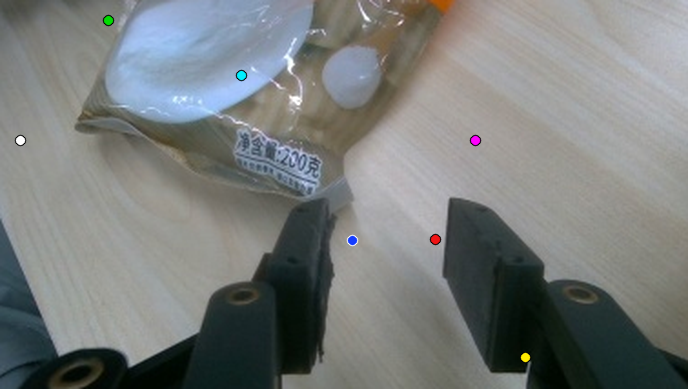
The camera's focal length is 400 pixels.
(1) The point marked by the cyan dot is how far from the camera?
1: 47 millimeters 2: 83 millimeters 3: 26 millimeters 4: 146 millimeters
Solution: 4
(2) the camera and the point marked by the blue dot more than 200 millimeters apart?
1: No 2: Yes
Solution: 1
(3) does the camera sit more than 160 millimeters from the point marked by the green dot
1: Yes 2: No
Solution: 1
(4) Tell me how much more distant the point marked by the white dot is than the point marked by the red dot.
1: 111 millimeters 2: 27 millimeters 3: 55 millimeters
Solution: 3
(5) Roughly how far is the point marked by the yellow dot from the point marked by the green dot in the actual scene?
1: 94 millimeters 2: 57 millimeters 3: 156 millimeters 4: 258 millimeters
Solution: 4
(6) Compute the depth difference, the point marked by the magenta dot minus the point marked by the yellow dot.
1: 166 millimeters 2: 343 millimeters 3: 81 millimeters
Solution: 3
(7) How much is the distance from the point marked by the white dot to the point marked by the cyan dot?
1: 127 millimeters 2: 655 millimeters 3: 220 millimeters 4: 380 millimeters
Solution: 1
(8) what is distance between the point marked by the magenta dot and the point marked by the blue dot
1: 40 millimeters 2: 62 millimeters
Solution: 2
